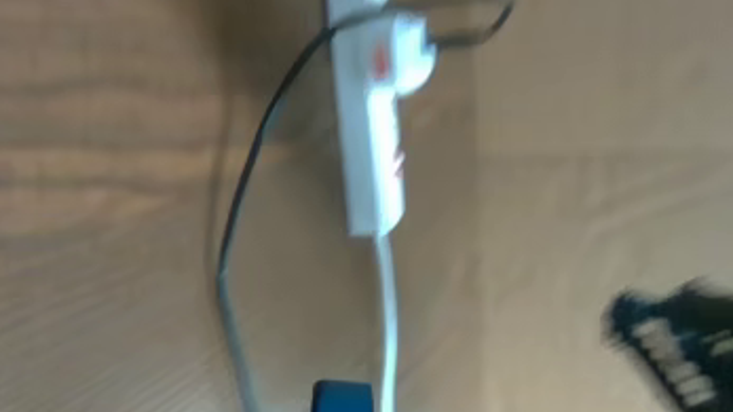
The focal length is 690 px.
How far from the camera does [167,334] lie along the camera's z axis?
30.9 cm

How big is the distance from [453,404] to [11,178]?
0.667m

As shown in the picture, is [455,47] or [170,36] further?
[455,47]

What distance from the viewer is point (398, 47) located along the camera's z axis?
45.6cm

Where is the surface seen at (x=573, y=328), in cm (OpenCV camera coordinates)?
(26.6, 15.9, 88.7)

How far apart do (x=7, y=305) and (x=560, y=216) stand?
736mm

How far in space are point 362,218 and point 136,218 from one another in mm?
234

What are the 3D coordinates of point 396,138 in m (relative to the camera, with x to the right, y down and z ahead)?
(0.021, -0.050, 0.530)

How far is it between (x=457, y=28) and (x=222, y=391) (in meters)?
0.606

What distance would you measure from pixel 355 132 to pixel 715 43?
1.603ft

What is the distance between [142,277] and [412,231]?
15.48 inches

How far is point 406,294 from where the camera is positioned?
0.645m

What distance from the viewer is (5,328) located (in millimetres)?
226

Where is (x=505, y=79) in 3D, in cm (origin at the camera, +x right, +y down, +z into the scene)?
(16.9, -15.3, 86.9)

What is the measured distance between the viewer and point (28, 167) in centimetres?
24.0

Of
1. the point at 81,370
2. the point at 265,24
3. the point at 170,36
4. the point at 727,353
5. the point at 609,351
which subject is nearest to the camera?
the point at 727,353

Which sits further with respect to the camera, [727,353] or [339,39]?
[339,39]

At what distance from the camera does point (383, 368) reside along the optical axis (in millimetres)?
581

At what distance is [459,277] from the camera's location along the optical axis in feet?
2.723

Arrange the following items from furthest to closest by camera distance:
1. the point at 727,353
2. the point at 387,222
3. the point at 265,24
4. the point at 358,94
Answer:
the point at 387,222, the point at 358,94, the point at 265,24, the point at 727,353

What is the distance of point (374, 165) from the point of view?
19.57 inches

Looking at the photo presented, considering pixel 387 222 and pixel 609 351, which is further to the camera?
pixel 609 351

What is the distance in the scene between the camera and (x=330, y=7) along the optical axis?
0.488m
